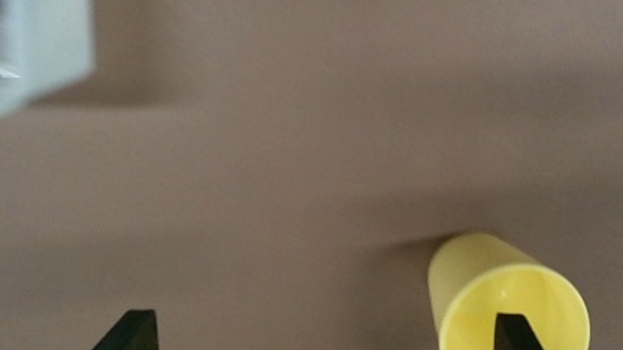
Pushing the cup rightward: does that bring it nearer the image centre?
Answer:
no
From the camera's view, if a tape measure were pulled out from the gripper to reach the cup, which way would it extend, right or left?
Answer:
right
